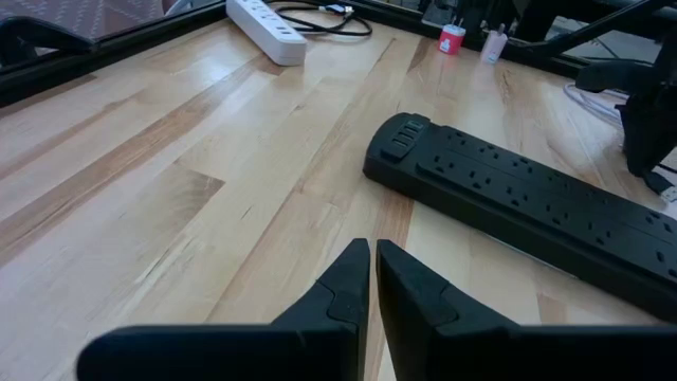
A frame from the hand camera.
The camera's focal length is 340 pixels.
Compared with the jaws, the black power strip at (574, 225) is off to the right.
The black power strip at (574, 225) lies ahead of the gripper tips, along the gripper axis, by 13.5 cm.
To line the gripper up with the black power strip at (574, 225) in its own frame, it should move 16.4 cm right and 5.4 cm down.
